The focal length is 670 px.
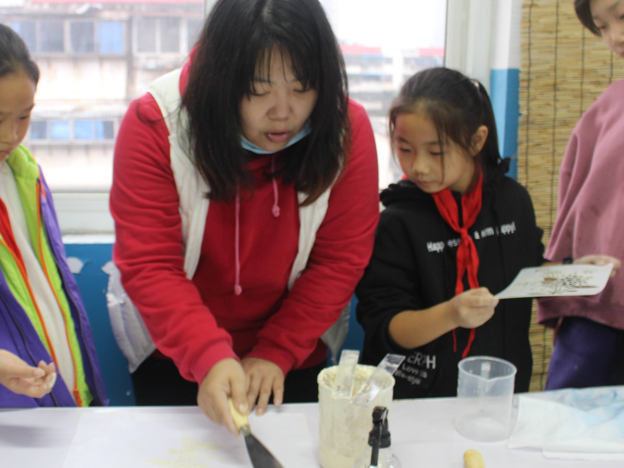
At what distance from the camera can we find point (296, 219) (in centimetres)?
123

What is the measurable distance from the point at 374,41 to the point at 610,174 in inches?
42.7

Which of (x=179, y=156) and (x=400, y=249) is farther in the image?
(x=400, y=249)

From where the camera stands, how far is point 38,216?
1.31m

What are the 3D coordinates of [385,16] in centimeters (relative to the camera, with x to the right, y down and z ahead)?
(24, -73, 227)

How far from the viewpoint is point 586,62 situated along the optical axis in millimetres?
2165

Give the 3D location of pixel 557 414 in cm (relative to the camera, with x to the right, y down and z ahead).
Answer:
(40, 30, 113)

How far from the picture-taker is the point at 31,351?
1.18 meters

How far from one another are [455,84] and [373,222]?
343mm

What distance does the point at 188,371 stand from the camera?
106 cm

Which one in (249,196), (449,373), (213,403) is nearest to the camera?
(213,403)

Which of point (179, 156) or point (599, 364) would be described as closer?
point (179, 156)

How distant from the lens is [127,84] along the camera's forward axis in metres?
2.14

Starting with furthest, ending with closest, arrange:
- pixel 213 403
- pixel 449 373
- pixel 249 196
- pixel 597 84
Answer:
pixel 597 84 > pixel 449 373 > pixel 249 196 > pixel 213 403

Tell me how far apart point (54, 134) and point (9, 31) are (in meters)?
0.97

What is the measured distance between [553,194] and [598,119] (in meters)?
0.73

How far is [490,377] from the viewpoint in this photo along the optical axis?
1.13 metres

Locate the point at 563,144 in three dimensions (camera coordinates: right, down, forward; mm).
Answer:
(794, -285, 2201)

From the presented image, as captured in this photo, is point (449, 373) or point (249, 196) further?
point (449, 373)

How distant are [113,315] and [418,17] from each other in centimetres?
152

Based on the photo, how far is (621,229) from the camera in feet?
4.57

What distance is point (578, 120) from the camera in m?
1.98

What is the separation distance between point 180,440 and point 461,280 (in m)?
0.68
